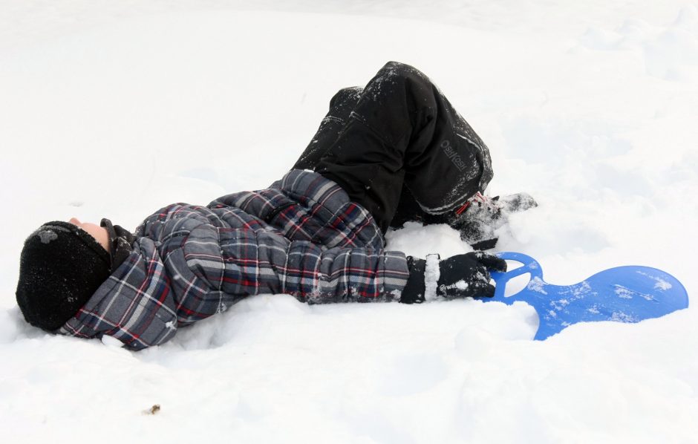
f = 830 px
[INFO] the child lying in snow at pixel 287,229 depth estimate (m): 1.8
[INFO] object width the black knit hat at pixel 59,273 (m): 0.2
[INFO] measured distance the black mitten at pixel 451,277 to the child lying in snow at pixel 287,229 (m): 0.4
